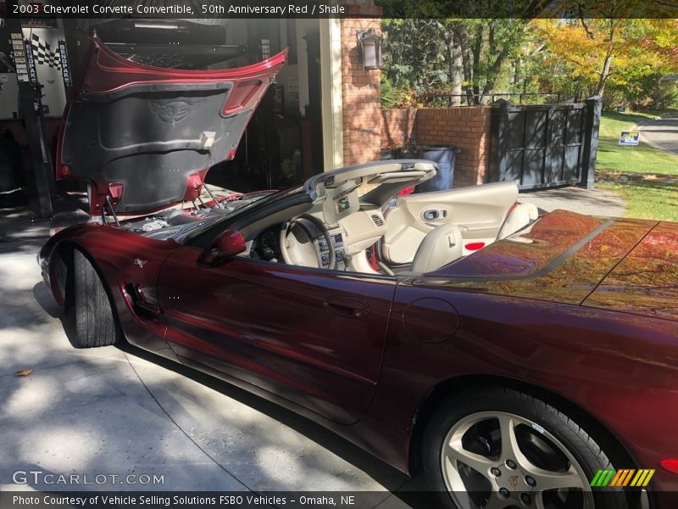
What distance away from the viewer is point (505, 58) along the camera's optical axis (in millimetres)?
14547

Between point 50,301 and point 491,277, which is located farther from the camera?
point 50,301

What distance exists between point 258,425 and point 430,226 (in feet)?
5.91

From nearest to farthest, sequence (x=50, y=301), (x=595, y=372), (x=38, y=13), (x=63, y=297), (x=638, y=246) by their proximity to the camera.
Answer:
(x=595, y=372) → (x=638, y=246) → (x=63, y=297) → (x=50, y=301) → (x=38, y=13)

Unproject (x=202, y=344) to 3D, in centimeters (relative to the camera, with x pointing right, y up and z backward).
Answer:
(-74, -49, -308)

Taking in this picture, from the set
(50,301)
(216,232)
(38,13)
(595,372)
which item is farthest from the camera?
(38,13)

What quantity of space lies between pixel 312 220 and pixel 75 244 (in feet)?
5.36

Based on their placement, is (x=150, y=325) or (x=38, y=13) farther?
(x=38, y=13)

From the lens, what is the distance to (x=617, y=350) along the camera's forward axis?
1720mm

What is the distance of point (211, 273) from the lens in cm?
299

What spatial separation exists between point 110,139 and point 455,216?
295 centimetres

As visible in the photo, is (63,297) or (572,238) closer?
(572,238)

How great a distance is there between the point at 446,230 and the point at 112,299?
7.16 ft

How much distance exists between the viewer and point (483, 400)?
195 centimetres

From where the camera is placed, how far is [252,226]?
3.03 meters

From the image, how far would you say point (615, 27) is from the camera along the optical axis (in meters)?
9.47

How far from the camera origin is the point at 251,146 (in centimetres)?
1176

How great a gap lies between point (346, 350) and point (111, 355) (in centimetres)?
219

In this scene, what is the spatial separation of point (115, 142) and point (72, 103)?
0.60 meters

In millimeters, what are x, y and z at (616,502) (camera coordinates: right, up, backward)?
(853, -762, -1752)

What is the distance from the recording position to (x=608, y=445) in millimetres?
1759

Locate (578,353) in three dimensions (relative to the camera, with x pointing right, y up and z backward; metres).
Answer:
(0.75, -0.31, -1.77)

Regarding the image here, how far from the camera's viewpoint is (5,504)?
2.47 m
